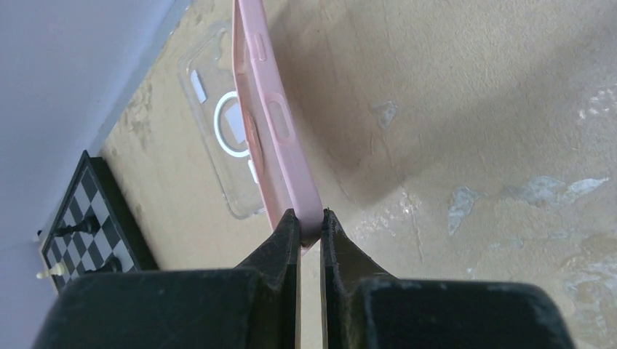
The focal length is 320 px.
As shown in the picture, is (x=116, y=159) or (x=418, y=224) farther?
(x=116, y=159)

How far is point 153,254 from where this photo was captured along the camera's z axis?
38.0 cm

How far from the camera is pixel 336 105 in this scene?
0.210m

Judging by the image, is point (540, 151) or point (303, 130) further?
point (303, 130)

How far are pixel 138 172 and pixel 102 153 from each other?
88mm

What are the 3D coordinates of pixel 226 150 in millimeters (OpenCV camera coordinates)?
(-76, -25, 276)

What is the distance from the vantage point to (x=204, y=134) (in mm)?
289

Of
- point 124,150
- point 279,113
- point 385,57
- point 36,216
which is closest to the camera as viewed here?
point 279,113

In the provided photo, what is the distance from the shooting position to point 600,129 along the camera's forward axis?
140mm

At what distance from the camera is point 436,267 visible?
0.630 feet

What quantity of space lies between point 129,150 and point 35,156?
0.529ft

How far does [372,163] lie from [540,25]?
0.109 m

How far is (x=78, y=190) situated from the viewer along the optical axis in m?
0.421

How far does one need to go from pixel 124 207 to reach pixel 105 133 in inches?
3.85

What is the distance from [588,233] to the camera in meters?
0.149

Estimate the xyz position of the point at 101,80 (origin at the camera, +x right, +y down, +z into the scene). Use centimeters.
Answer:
(-23.6, -10.9, 34.6)

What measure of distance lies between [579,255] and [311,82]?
0.180 m

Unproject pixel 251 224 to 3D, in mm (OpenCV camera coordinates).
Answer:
(-55, 40, 276)

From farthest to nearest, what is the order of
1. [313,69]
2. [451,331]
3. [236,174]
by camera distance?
1. [236,174]
2. [313,69]
3. [451,331]

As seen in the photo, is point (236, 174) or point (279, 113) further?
point (236, 174)

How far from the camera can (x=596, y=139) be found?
0.141m

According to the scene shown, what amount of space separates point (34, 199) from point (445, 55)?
64.2 centimetres

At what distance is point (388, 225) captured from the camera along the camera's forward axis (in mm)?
205
